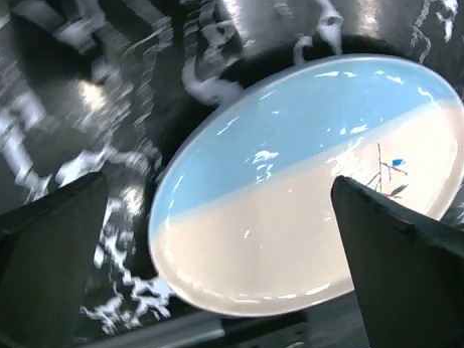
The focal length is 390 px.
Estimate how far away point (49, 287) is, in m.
0.099
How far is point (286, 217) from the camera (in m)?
0.249
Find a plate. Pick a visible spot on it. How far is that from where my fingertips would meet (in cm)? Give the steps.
Where the fingertips would meet: at (219, 182), depth ≈ 14.9 cm
Plate: at (247, 243), depth ≈ 25.3 cm
Ahead = object depth - fingertip depth = 25.3 - 14.9 = 10.4 cm
Right of the fingertips ≈ 1.6 cm
Down from the fingertips ≈ 5.3 cm
Total distance = √(ahead² + right² + down²) = √(10.4² + 1.6² + 5.3²) = 11.8 cm
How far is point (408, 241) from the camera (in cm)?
8.9
